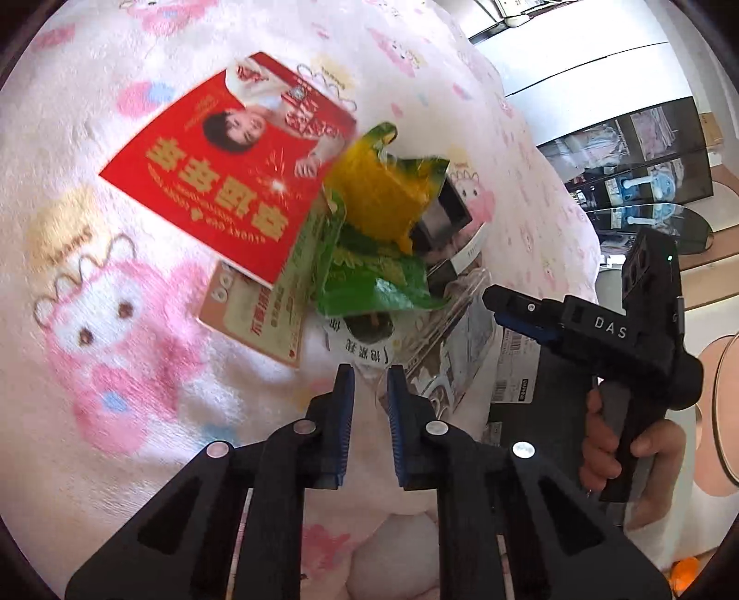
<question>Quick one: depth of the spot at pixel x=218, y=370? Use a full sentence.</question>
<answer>Measured from the camera, the spot at pixel x=218, y=370 is 9.1 cm away.</answer>
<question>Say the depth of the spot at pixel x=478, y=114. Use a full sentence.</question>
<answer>The spot at pixel x=478, y=114 sits 31.1 cm from the camera.</answer>
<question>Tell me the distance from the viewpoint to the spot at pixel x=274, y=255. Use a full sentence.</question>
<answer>The spot at pixel x=274, y=255 sits 10.3 cm from the camera.</answer>
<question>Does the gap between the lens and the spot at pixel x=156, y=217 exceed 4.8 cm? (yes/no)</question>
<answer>Yes</answer>
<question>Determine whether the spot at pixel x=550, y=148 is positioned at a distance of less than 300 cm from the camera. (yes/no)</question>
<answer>Yes</answer>
